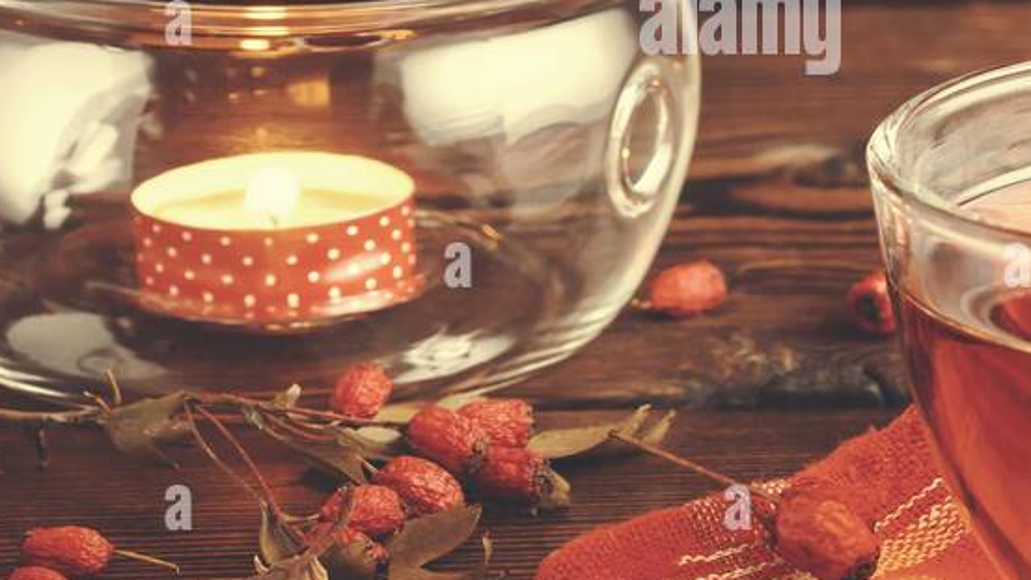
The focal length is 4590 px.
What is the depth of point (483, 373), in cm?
66.1
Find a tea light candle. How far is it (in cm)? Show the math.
Location: (276, 237)
Edges: (135, 245), (411, 234)
Apparent size = sqrt((411 - 135)^2 + (245 - 234)^2) = 276 px
True size ≈ 4.0 cm
Depth = focal length * true size / apparent size = 4590 * 4.0 / 276 = 66.5 cm
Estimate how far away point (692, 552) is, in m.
0.584
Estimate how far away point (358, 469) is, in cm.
61.8
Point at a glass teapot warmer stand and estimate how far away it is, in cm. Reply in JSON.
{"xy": [261, 114], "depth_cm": 66.2}
